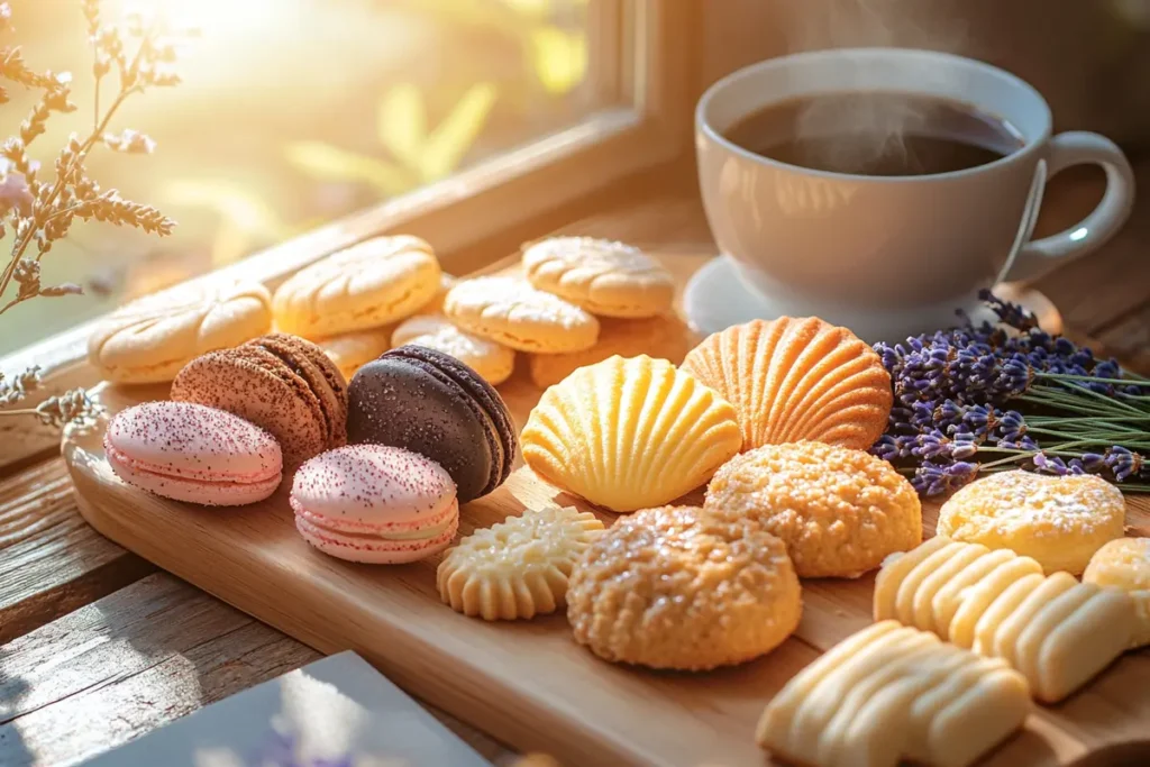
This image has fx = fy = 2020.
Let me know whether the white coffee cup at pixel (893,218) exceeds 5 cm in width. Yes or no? yes
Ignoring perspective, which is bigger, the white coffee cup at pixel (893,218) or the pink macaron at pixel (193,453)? the white coffee cup
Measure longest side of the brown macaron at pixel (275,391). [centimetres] 4.2 cm
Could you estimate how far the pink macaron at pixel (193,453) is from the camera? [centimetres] 48.1 cm
